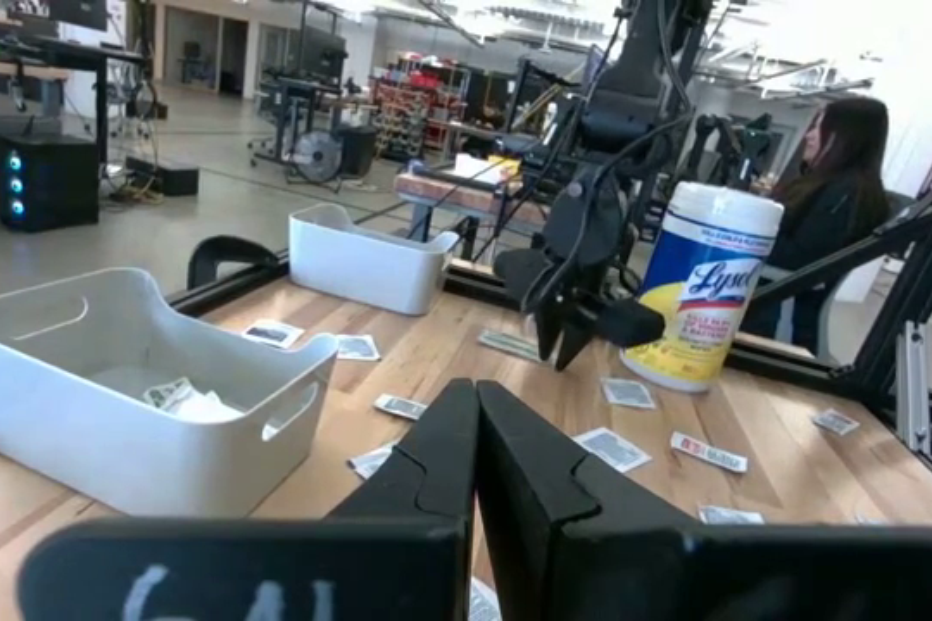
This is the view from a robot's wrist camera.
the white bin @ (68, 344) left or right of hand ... left
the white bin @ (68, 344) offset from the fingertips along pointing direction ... 262 mm
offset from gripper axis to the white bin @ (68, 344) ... left by 265 mm, down by 94 mm
